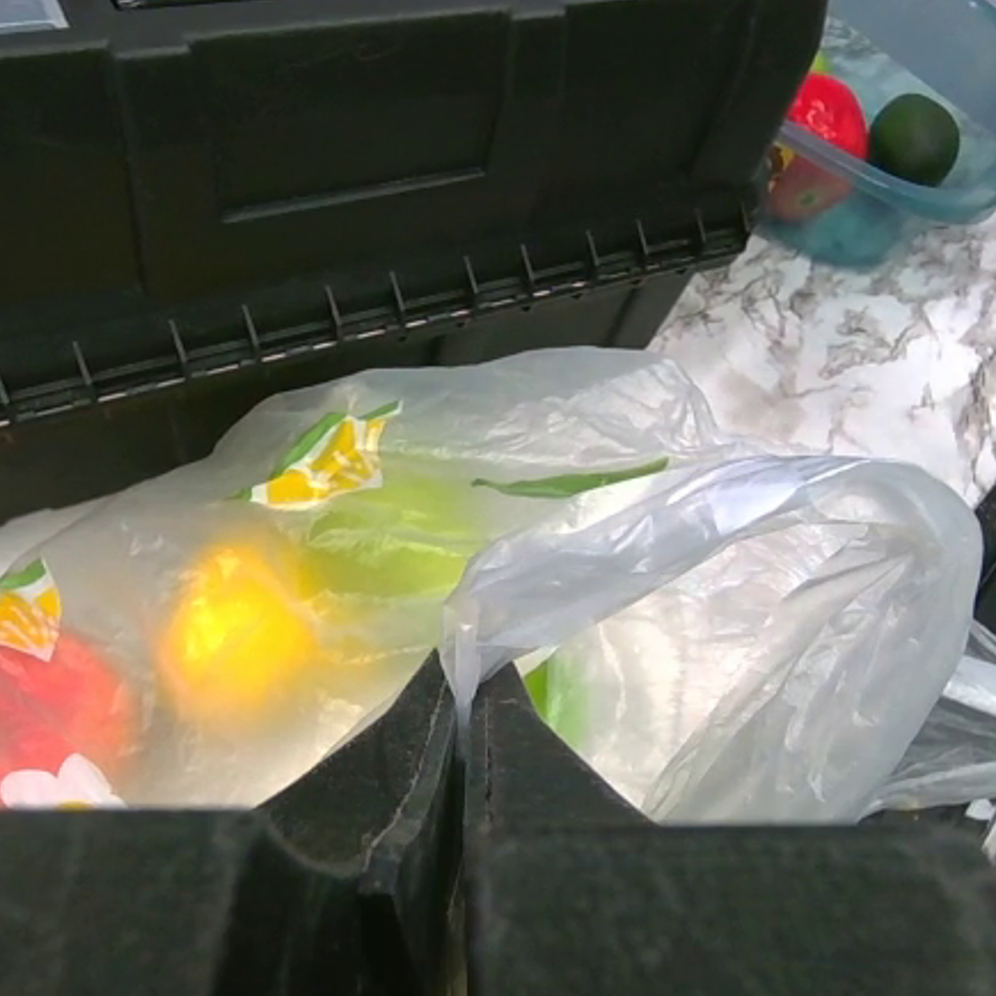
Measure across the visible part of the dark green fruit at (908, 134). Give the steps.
Actual span ≈ 5.6 cm
Endpoints: (877, 119), (955, 158)
Apparent span = √((955 − 877)² + (158 − 119)²) = 87 px
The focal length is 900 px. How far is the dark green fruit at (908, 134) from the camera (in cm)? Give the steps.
Depth = focal length × actual span ÷ apparent span = 900 × 5.6 ÷ 87 = 57.9 cm
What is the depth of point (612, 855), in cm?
3.2
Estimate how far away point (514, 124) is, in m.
0.30
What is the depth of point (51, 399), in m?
0.28
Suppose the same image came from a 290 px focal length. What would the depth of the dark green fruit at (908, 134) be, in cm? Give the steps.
Depth = focal length × actual span ÷ apparent span = 290 × 5.6 ÷ 87 = 18.7 cm
